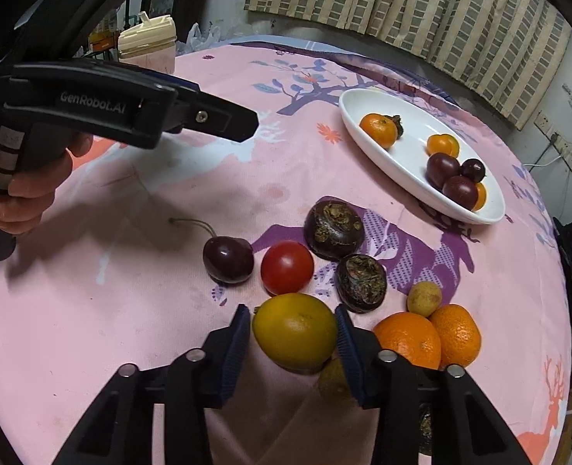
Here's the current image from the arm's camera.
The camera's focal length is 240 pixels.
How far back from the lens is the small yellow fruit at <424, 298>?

About 12.9 cm.

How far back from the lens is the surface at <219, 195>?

About 17.3 cm.

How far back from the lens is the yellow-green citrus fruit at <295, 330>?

About 9.8 cm.

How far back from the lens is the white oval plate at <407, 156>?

About 25.2 cm.

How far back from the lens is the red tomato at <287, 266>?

About 12.3 cm.

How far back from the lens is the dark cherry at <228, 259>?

About 11.9 cm.

